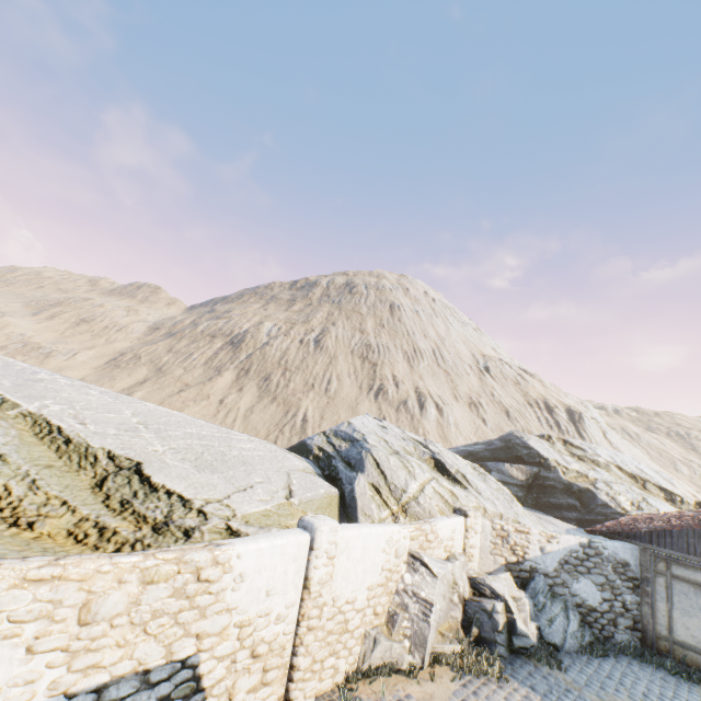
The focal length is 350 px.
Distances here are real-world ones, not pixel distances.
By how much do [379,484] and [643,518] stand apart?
38.2 ft

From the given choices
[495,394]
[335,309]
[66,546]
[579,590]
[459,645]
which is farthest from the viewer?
[335,309]

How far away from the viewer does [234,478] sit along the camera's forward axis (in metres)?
10.0

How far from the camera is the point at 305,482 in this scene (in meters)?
11.6

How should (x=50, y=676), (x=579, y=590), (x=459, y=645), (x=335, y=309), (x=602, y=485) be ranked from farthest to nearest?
(x=335, y=309)
(x=602, y=485)
(x=579, y=590)
(x=459, y=645)
(x=50, y=676)

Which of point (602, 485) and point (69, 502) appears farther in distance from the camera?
point (602, 485)

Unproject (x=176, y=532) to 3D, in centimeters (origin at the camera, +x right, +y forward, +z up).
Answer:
(-378, 763, -397)

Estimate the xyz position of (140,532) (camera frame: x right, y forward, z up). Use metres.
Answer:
(-4.51, 7.54, -3.92)

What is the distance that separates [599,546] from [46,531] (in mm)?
15122

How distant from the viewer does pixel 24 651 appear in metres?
4.09

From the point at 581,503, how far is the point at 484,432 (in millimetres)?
23994

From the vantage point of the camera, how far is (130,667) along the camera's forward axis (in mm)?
4809

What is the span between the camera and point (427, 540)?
9.83m

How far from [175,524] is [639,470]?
30752 millimetres

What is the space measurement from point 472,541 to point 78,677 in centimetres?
1020

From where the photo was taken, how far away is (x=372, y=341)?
6006 cm

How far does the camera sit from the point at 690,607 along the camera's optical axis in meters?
10.3

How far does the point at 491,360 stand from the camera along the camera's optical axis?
216ft

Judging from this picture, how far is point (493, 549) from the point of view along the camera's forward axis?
11352 millimetres

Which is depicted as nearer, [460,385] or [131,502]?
[131,502]

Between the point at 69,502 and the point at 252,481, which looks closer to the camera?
the point at 69,502

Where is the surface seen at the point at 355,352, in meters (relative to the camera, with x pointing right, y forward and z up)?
(0.80, 57.06, -0.27)

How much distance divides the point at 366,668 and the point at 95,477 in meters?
7.51
